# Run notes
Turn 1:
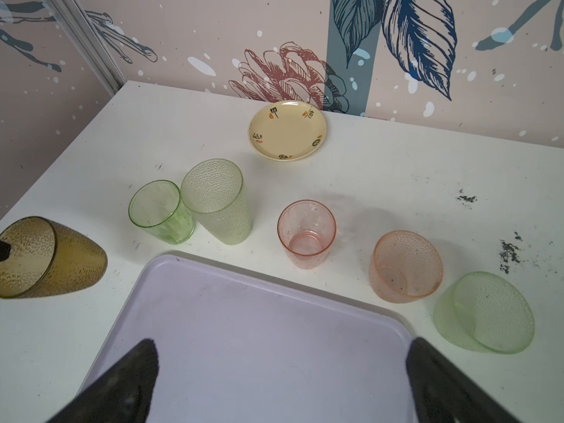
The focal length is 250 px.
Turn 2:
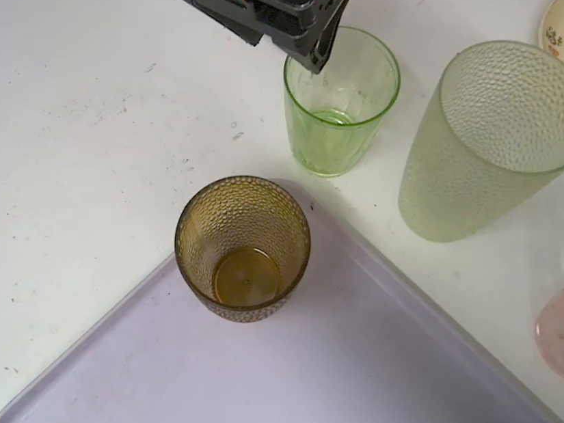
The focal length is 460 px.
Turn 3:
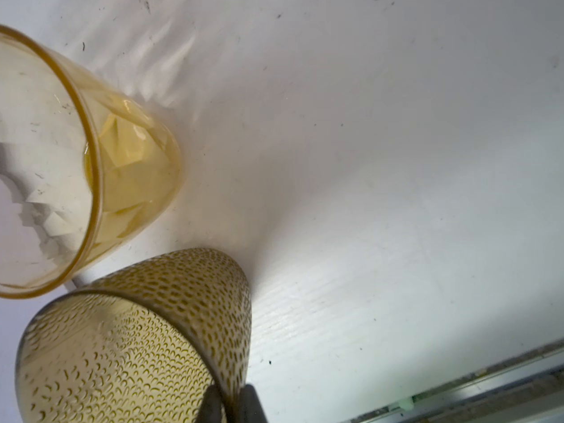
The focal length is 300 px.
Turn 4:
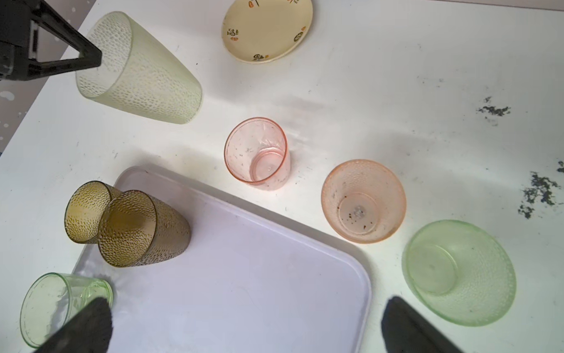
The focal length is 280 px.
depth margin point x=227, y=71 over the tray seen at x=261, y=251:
87 millimeters
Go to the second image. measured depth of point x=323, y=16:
220 millimeters
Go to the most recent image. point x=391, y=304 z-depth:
100 millimeters
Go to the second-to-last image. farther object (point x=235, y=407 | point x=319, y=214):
Point x=319, y=214
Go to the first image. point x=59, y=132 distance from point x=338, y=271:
683 millimeters
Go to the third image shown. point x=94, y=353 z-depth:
113 millimeters
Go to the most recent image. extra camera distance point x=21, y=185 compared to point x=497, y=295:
220 millimeters
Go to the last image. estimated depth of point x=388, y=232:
272 millimeters
